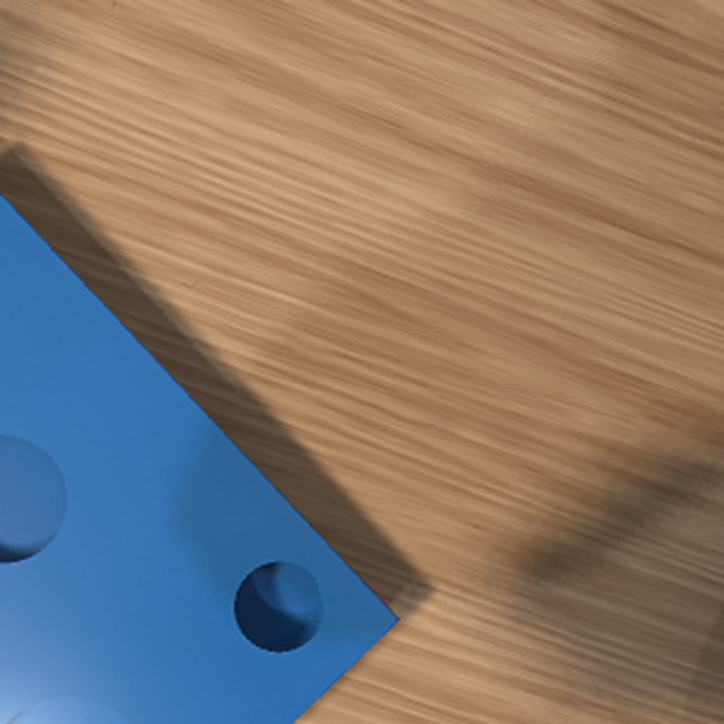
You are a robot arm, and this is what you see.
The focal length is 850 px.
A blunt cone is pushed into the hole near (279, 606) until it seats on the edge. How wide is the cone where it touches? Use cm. 2.0
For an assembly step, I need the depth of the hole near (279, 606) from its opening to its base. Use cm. 1.2
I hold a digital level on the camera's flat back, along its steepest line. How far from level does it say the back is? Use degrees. 11
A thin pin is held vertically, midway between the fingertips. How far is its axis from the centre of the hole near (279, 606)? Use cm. 2.2
